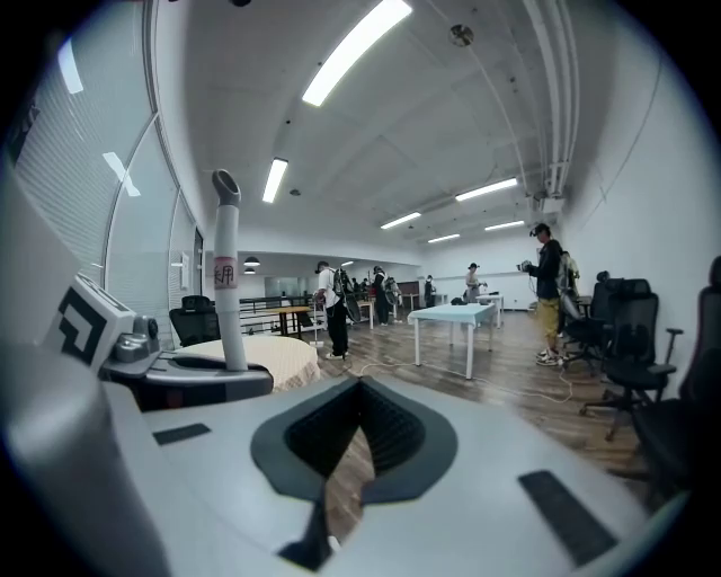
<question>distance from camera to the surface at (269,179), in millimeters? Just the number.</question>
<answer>2080</answer>
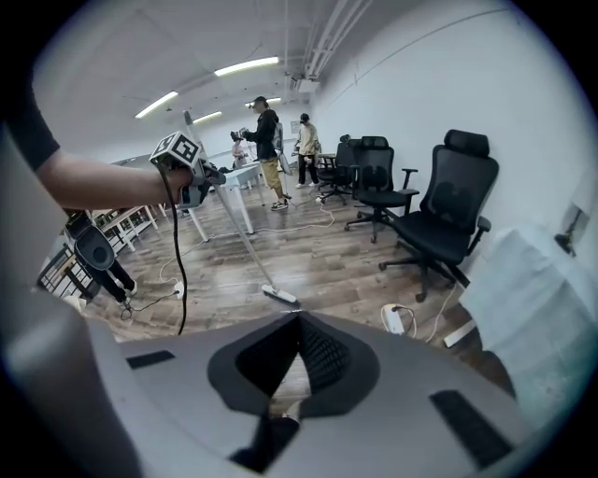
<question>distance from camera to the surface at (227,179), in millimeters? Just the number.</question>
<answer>1338</answer>
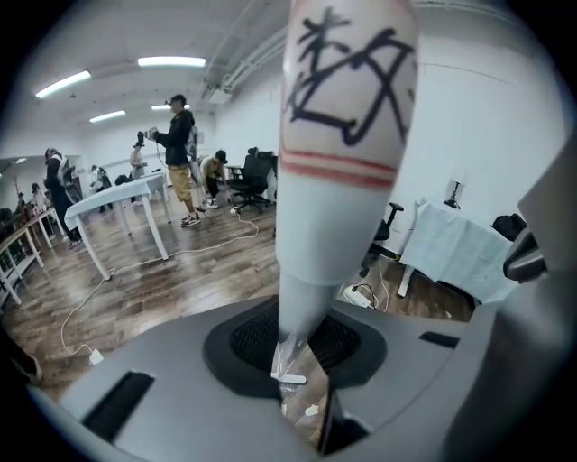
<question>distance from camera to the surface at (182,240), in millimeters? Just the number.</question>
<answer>1377</answer>
